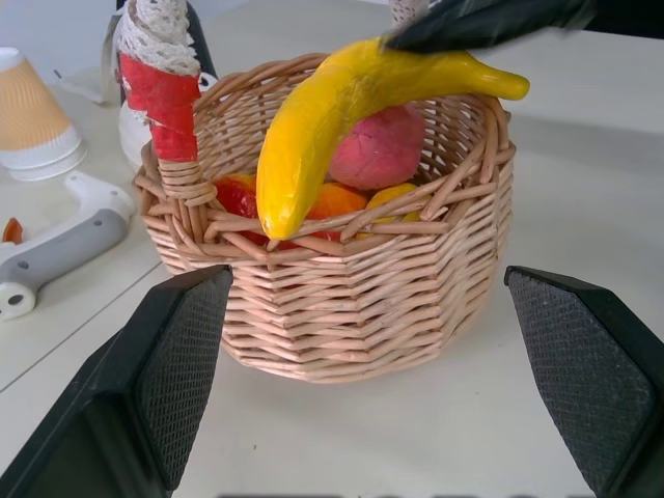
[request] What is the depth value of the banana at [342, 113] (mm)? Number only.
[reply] 159
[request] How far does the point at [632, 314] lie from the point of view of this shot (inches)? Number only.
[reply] 2.8
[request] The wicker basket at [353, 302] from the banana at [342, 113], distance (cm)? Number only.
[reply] 7.5
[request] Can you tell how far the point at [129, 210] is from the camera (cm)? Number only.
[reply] 32.6
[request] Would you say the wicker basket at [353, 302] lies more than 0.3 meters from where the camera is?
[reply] no
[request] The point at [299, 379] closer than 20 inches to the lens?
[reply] yes
